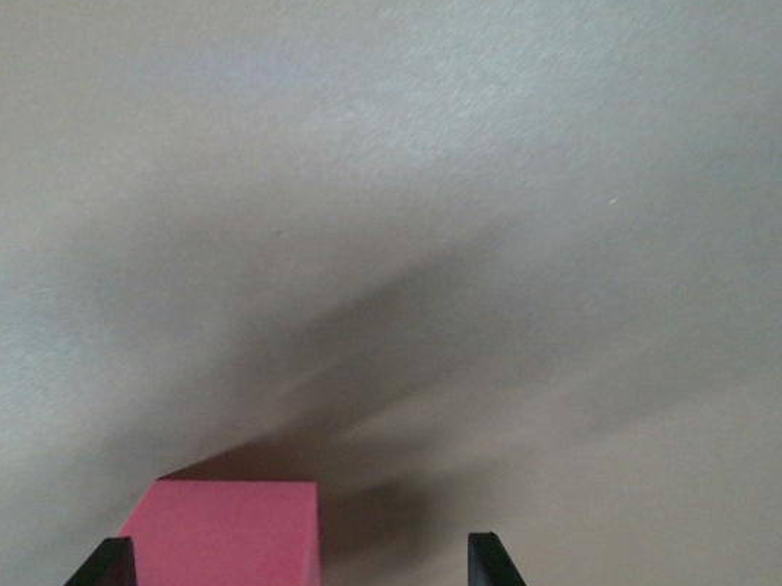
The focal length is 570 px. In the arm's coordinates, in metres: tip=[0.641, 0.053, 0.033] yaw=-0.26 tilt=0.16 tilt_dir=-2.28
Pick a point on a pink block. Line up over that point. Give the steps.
Pink block: at (228, 577)
Going straight down, the gripper lands at: (304, 541)
Error right in the picture ≈ -0.019 m
Error up in the picture ≈ -0.004 m
Picture right, in the arm's axes = (cos(yaw), sin(yaw)) = (cos(-0.26), sin(-0.26)) = (0.966, -0.257)
Picture up, in the arm's axes = (-sin(yaw), cos(yaw)) = (0.257, 0.966)
Move = error right * picture right + error up * picture up = -0.019 * (0.966, -0.257) + (-0.004) * (0.257, 0.966) = (-0.019, 0.001) m
Target = tip + move = (0.641, 0.053) + (-0.019, 0.001) = (0.622, 0.054) m
Length of the move = sqrt((-0.019)^2 + 0.001^2) = 0.019 m
Lined up before the move (within 0.02 m)? 0.019 < 0.02, so yes
